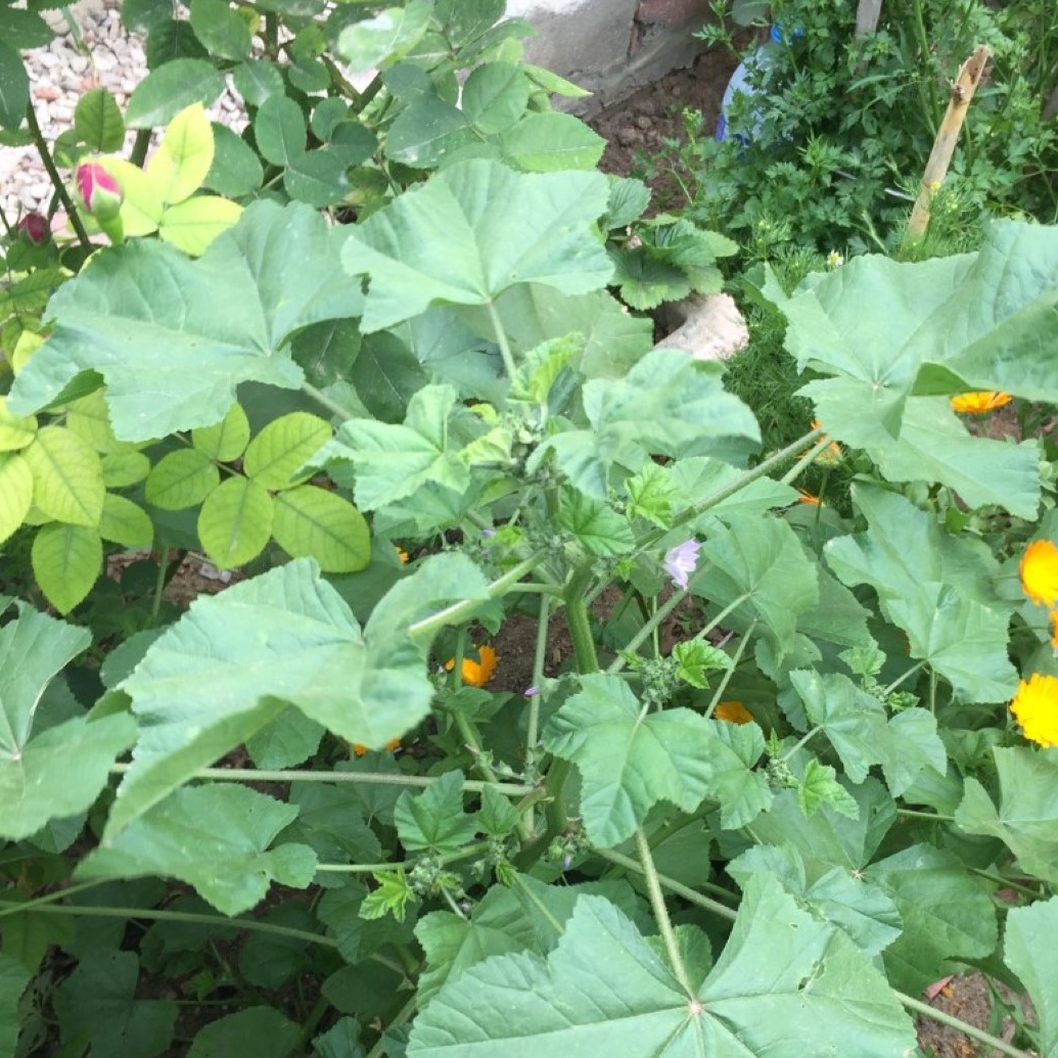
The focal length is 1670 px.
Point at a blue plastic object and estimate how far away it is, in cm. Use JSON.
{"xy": [747, 88], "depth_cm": 202.6}
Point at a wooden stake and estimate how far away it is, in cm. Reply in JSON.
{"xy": [946, 140], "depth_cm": 161.4}
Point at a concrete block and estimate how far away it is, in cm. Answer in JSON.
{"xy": [584, 8], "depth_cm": 212.6}
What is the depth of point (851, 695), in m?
1.257
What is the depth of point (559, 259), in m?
1.134
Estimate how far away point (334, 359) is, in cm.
128.2
